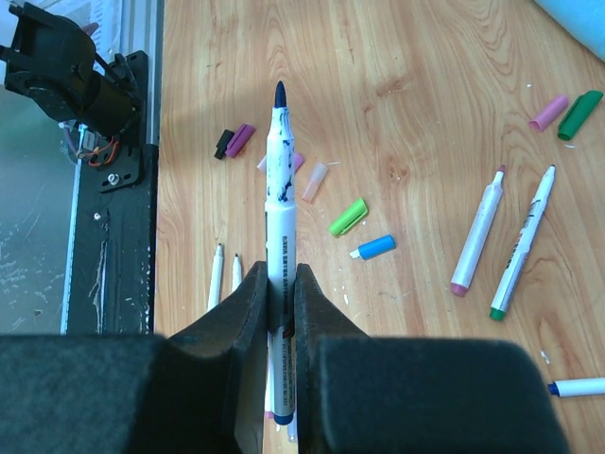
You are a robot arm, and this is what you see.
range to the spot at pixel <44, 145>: 21 inches
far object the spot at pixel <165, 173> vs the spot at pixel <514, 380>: The spot at pixel <165, 173>
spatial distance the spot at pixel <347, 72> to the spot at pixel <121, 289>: 14 inches
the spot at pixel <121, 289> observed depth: 16 inches
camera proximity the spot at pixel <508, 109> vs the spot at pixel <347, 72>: The spot at pixel <508, 109>
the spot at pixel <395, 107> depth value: 14 inches
